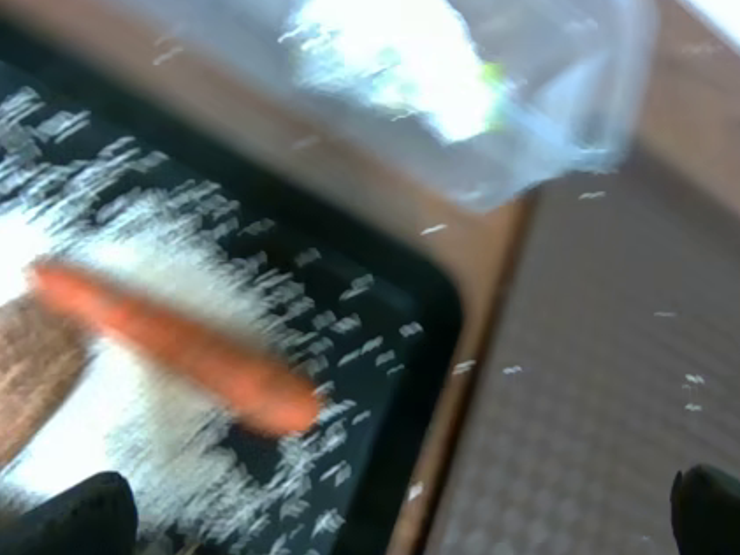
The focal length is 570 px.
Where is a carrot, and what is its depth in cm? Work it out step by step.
Location: (257, 385)
Endpoints: (43, 262), (312, 422)
Apparent size = √((312 - 43)² + (422 - 262)²) = 313 px
True size ≈ 13.0 cm
Depth = focal length × true size / apparent size = 570 × 13.0 / 313 = 23.7 cm
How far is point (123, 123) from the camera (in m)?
0.266
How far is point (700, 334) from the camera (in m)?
0.415
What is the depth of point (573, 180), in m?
0.399
